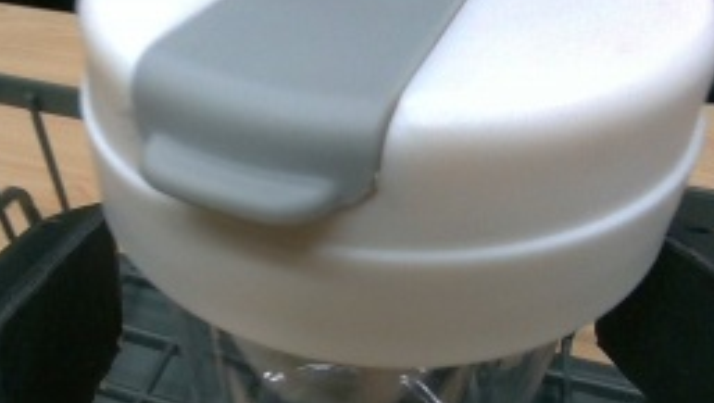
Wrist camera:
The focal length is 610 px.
### Which has more distance from the camera: the surface at x=682, y=287 or the surface at x=1, y=115? Tell me briefly.
The surface at x=1, y=115, by depth.

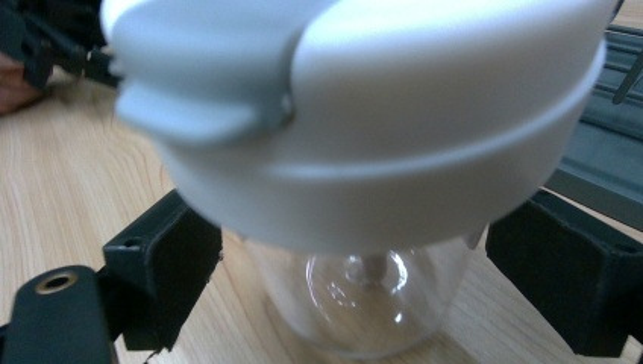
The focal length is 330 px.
### Which has more distance from the camera: the surface at x=621, y=116 or the surface at x=520, y=241? Tell me briefly.
The surface at x=621, y=116, by depth.

